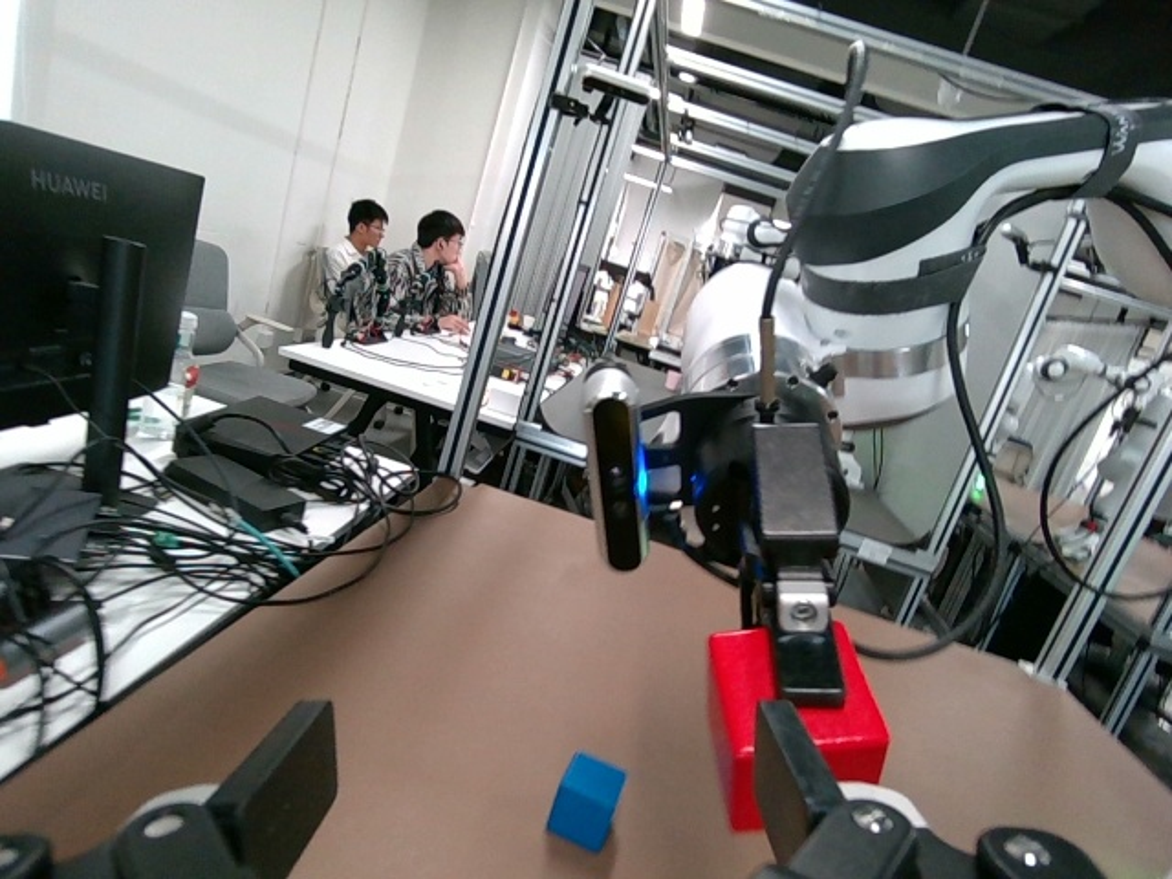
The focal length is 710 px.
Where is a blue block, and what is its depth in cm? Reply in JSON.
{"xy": [592, 782], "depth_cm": 58.6}
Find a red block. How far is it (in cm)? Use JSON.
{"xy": [852, 737], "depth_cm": 28.6}
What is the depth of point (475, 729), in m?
0.675
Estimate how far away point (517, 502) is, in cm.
132.3
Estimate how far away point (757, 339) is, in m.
0.431
